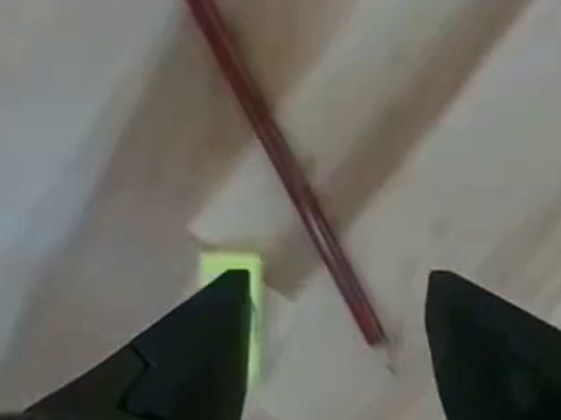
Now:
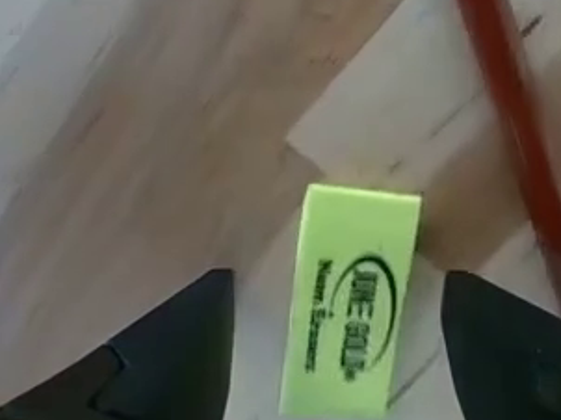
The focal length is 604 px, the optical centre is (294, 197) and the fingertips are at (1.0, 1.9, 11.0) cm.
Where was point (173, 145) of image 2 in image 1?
[126, 237]
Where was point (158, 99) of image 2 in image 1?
[116, 214]
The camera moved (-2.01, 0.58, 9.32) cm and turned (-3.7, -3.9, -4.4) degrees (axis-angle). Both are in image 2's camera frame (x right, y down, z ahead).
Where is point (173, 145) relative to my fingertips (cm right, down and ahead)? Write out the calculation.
In image 1: (126, 237)
Lens distortion: small
Corrected for the turn = (126, 237) rotated by (3.7, 3.9, 4.4) degrees = (169, 186)
Shift in y = 186 - 145 = 41 px
Pixels from centre = 186 - 197 = -11 px
Depth = (focal length · move down - pixels from centre · move ahead) / shift = (604 · 0.58 - (-11) · 9.32) / 41 = (350.32 - (-102.52)) / 41 = 452.84 / 41 = 11.0 cm
Right of the camera = (x - centre x) · depth / focal length = (173 - 294) · 11.0 / 604 = -2.2 cm
Down from the camera = (y - centre y) · depth / focal length = (145 - 197) · 11.0 / 604 = -0.9 cm
Offset = (right, down, depth) - fingertips = (-2.2, -0.9, 11.0) - (1.0, 1.9, 11.0) = (-3.2, -2.8, 0.0) cm
Between the fingers? no
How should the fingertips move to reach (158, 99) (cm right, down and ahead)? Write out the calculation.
In image 1: (116, 214)
Lens distortion: small
Corrected for the turn = (116, 214) rotated by (3.7, 3.9, 4.4) degrees = (160, 163)
Shift in y = 163 - 99 = 64 px
Pixels from centre = 163 - 197 = -34 px
Depth = (focal length · move down - pixels from centre · move ahead) / shift = (604 · 0.58 - (-34) · 9.32) / 64 = (350.32 - (-316.88)) / 64 = 667.2 / 64 = 10.4 cm
Right of the camera = (x - centre x) · depth / focal length = (158 - 294) · 10.4 / 604 = -2.3 cm
Down from the camera = (y - centre y) · depth / focal length = (99 - 197) · 10.4 / 604 = -1.7 cm
Offset = (right, down, depth) - fingertips = (-2.3, -1.7, 10.4) - (1.0, 1.9, 11.0) = (-3.3, -3.6, -0.6) cm
Between the fingers? no
